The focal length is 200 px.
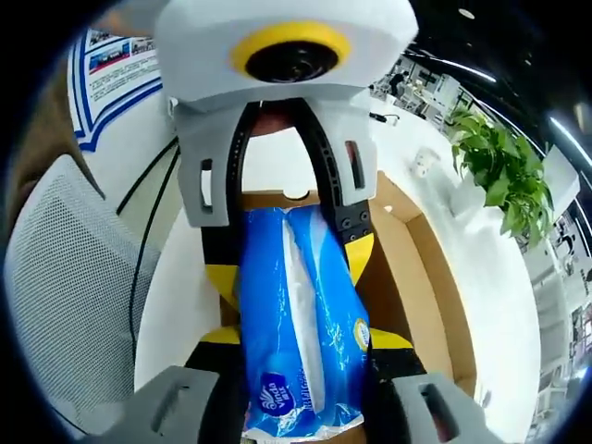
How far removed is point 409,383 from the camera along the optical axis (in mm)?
48

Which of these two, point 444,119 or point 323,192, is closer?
point 323,192

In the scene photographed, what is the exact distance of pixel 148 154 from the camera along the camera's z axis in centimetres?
126.9

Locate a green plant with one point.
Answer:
[499,166]

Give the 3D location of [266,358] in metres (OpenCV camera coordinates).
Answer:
(-0.016, 0.050, 0.069)

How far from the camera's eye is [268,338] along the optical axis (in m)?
0.074

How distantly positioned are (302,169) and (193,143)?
32.7 centimetres

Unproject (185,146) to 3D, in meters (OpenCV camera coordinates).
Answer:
(-0.056, -0.043, 0.071)

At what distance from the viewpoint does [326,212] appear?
111 millimetres

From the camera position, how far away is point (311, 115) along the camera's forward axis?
0.079 metres

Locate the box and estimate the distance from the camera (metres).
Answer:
(416, 250), 0.281 metres

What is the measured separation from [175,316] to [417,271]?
324 mm

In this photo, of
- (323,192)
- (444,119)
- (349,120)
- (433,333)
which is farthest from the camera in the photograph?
(444,119)

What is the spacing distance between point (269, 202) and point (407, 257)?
18.9 centimetres

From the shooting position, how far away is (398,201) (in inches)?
10.33

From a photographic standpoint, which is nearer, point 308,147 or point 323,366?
point 323,366

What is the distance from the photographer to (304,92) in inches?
2.50

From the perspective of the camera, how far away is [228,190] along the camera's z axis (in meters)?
0.088

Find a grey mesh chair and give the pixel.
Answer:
(66, 268)

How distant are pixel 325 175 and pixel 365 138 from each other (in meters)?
0.030
